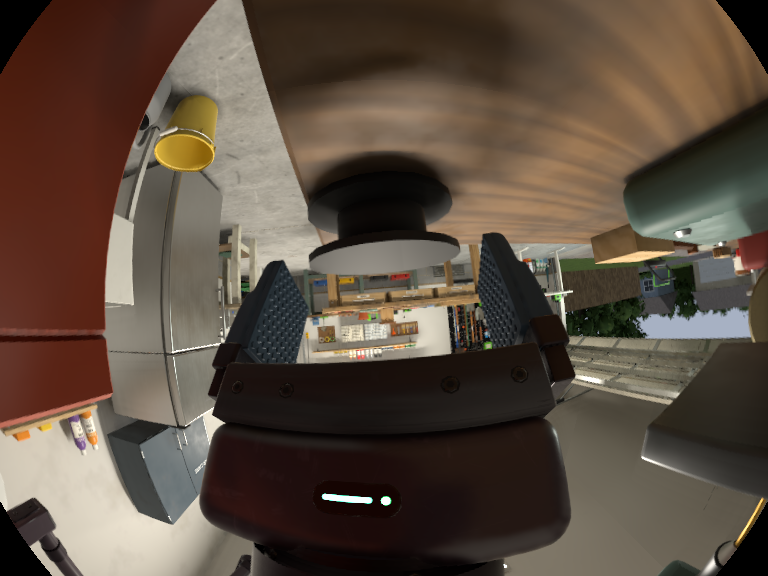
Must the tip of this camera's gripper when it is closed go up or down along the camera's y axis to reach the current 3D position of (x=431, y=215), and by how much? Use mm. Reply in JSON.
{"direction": "up", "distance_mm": 36}

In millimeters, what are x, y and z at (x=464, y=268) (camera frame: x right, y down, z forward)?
(1855, -449, 5901)

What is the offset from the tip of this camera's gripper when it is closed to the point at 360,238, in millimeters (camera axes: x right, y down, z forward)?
(-9, -13, -30)

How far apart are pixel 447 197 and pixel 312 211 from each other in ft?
0.23

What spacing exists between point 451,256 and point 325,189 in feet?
0.24

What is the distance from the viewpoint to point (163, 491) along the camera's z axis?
30.81 inches

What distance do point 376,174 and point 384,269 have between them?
70 millimetres

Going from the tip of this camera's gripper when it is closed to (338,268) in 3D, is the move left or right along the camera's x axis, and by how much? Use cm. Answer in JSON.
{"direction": "left", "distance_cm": 2.6}

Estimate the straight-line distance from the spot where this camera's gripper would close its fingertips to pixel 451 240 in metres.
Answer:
0.04

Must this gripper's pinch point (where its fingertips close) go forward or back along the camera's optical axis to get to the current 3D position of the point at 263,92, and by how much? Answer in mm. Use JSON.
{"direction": "forward", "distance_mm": 702}

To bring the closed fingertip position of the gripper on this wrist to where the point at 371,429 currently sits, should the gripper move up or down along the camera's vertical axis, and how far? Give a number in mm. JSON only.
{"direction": "down", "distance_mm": 39}

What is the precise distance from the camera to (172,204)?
100.6 cm

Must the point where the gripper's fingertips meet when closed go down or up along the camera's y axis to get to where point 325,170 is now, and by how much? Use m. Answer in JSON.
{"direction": "up", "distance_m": 0.041}

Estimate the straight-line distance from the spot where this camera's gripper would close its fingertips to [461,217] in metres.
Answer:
0.07

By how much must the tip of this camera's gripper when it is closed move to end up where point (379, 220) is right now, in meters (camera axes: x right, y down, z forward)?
(-0.002, -0.024, -0.014)

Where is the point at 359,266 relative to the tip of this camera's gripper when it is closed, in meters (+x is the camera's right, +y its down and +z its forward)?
(-0.014, -0.005, 0.015)

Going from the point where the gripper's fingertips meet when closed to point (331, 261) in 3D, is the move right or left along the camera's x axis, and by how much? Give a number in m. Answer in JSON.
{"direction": "left", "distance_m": 0.026}

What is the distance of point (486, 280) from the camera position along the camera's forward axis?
0.12 m

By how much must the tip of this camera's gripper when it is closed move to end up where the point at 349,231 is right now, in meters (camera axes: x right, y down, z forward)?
(-0.017, -0.020, -0.008)

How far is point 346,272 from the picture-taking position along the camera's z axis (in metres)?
0.16
